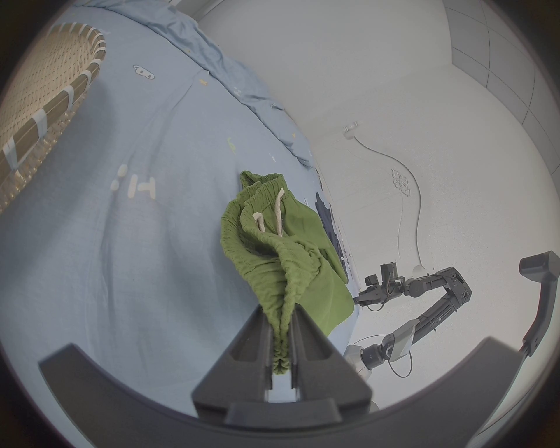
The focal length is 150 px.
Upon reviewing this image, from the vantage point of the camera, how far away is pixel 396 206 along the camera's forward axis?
2.766 ft

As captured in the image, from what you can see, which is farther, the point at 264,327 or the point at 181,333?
the point at 181,333

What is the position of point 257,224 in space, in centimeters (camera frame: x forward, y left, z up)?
(16.2, 2.5, 0.1)

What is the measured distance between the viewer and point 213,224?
19.1 centimetres

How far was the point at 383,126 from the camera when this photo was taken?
3.295 feet

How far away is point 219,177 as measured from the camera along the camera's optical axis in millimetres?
233

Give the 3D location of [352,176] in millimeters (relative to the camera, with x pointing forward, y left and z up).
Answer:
(1070, -556, 369)

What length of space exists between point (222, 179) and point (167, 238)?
138mm

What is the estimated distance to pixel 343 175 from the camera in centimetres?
111.2

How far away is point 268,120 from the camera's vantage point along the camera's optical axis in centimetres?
56.5

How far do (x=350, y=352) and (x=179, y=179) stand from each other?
0.696 m

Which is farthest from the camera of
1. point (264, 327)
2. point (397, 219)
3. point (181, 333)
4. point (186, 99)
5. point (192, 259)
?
point (397, 219)

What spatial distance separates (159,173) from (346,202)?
1109mm

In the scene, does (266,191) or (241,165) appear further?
(241,165)

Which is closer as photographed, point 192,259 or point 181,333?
point 181,333

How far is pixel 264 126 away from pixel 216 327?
66.0cm

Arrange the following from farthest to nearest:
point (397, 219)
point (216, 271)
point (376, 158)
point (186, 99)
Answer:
point (376, 158), point (397, 219), point (186, 99), point (216, 271)

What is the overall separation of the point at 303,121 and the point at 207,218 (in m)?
1.920

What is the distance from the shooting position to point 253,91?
18.72 inches

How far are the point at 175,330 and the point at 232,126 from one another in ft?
1.357

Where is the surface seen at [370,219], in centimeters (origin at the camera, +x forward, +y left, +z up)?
(92.8, -61.2, 3.7)

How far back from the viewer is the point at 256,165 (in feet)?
1.186

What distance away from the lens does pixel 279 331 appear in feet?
0.226
